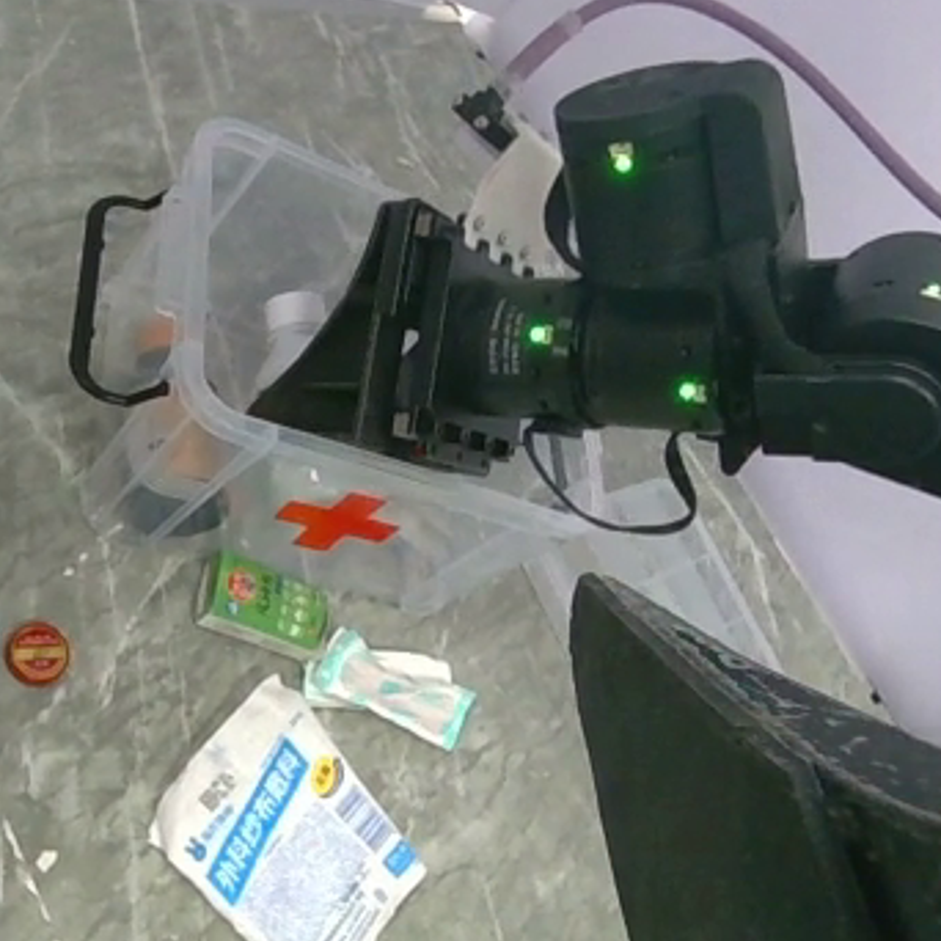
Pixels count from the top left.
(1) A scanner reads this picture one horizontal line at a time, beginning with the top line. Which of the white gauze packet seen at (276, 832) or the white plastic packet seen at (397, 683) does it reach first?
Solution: the white plastic packet
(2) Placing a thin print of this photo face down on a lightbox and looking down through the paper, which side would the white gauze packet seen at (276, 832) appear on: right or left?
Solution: right
